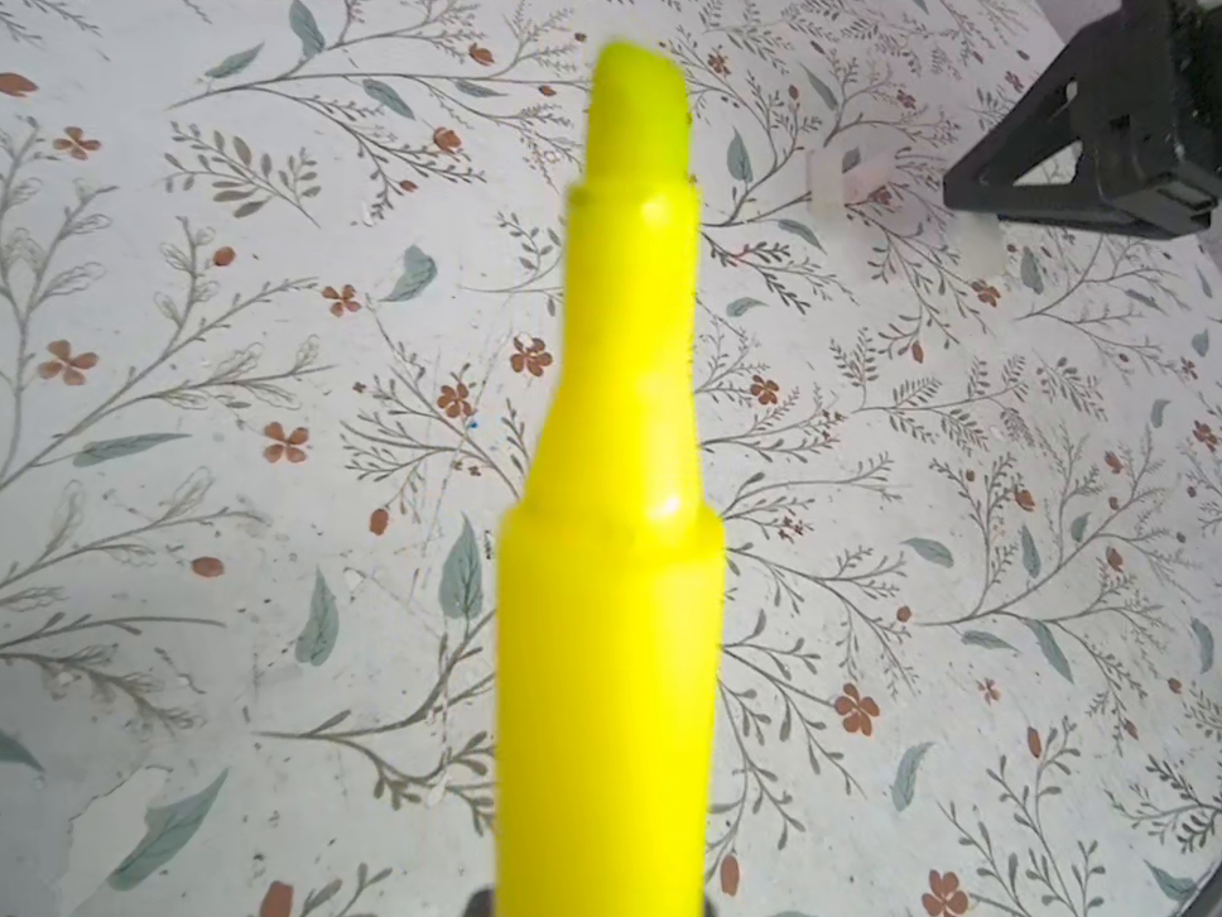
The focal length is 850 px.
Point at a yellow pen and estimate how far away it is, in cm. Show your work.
Pixel: (617, 618)
Opposite edges: (498, 628), (724, 631)
Apparent size = sqrt((724 - 498)^2 + (631 - 628)^2) = 226 px
Real size ≈ 1.5 cm
Distance from the camera = focal length * real size / apparent size = 850 * 1.5 / 226 = 5.6 cm
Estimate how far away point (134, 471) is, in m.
0.239
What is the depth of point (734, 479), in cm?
32.9
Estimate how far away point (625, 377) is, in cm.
5.4
